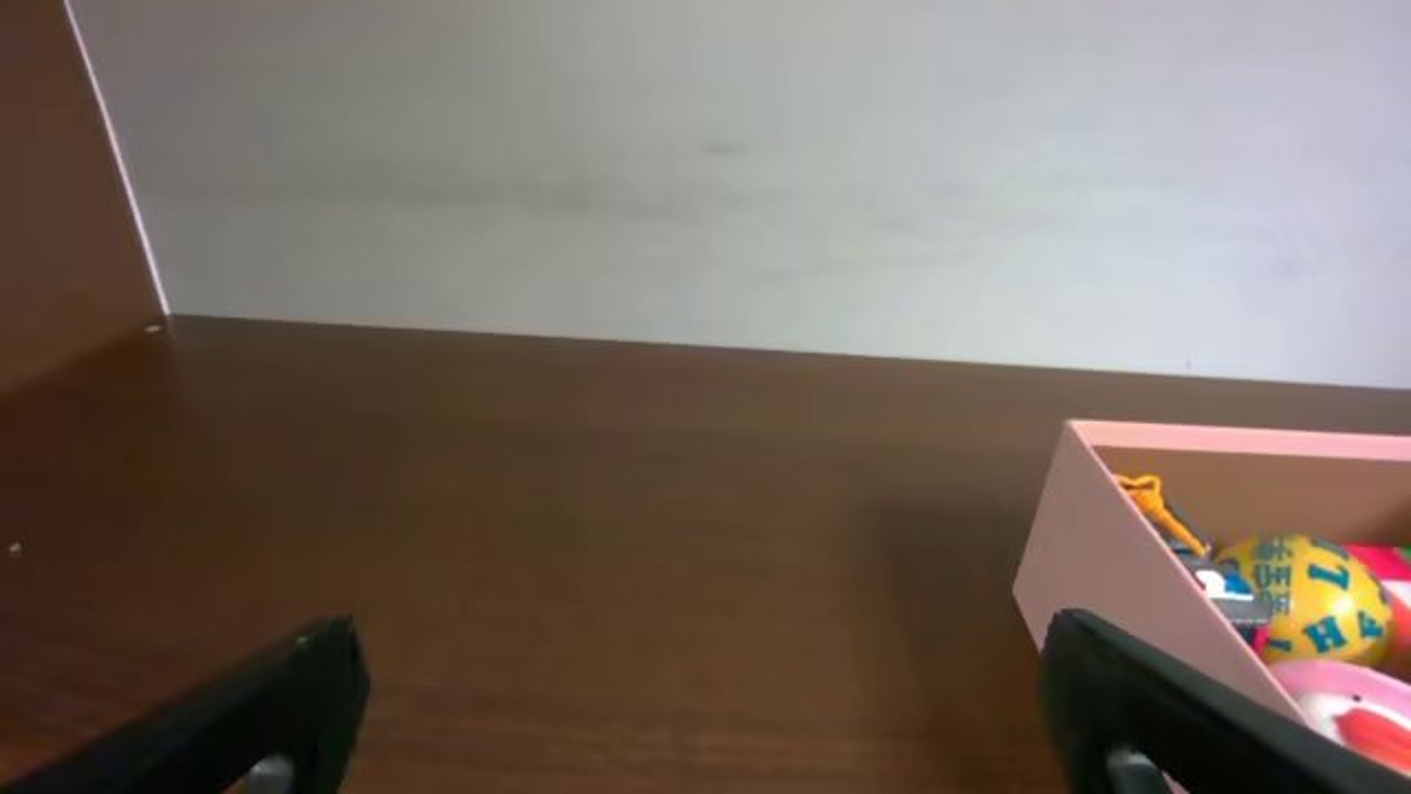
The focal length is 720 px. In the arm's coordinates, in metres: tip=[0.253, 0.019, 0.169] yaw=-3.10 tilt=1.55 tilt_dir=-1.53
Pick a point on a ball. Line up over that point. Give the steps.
Ball: at (1306, 596)
Where the gripper would land: below the image
Offset right in the image ≈ 0.249 m
Offset up in the image ≈ 0.150 m
Image right, in the arm's axes = (cos(yaw), sin(yaw)) = (cos(-3.10), sin(-3.10)) = (-0.999, -0.042)
Image up, in the arm's axes = (-sin(yaw), cos(yaw)) = (0.042, -0.999)
Move = offset right × image right + offset up × image up = 0.249 × (-0.999, -0.042) + 0.150 × (0.042, -0.999) = (-0.242, -0.160) m
New position = tip + move = (0.253, 0.019) + (-0.242, -0.160) = (0.011, -0.141) m
Distance to move = √((-0.242)² + (-0.160)²) = 0.290 m
Lined up to begin with (within 0.02 m)? 0.290 ≥ 0.02, so no
